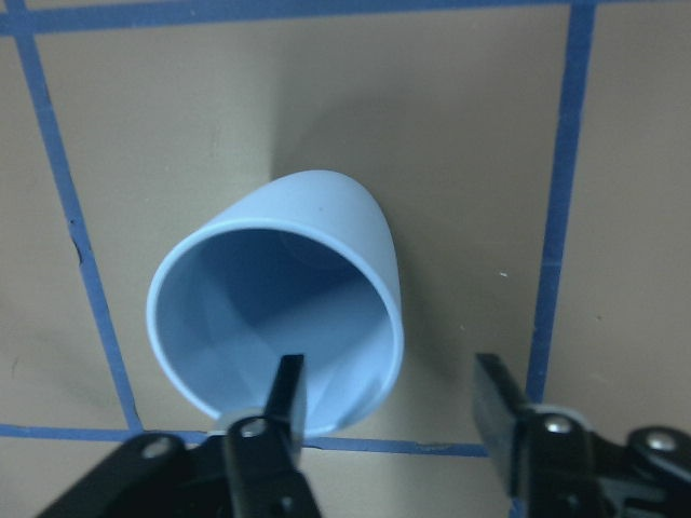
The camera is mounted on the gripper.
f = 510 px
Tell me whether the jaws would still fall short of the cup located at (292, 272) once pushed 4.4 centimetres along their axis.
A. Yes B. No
A. Yes

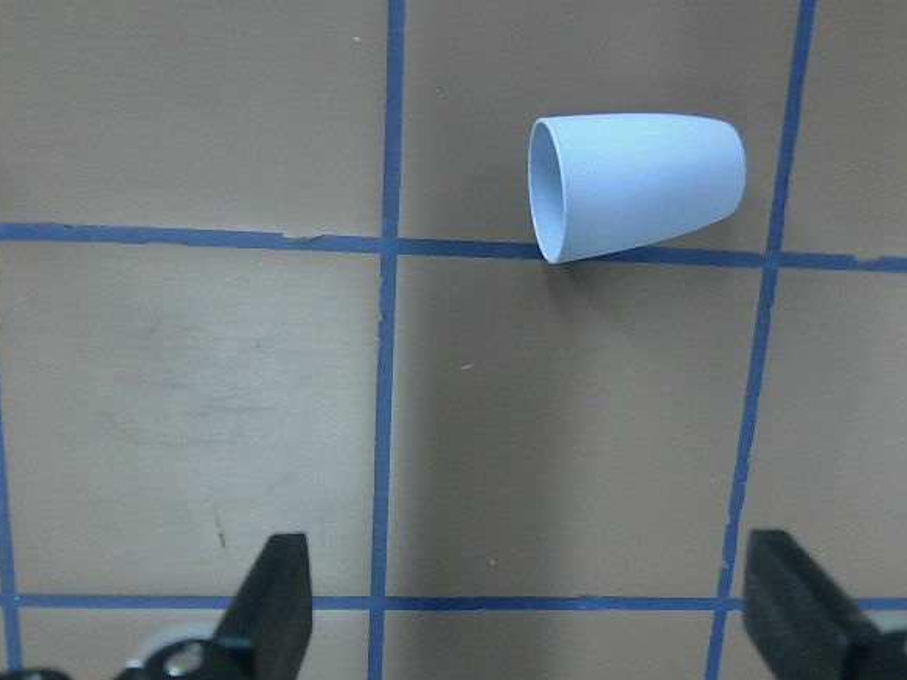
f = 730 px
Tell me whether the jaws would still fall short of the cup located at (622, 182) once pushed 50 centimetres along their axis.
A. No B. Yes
A. No

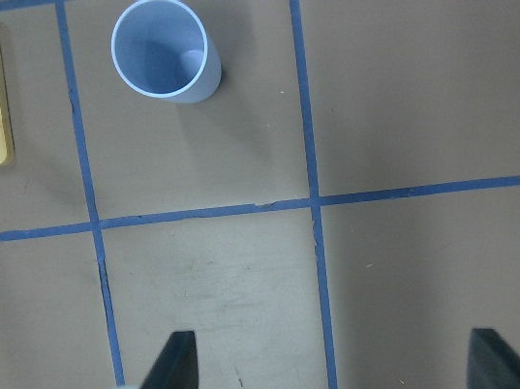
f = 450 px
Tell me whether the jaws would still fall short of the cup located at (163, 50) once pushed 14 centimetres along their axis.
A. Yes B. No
A. Yes

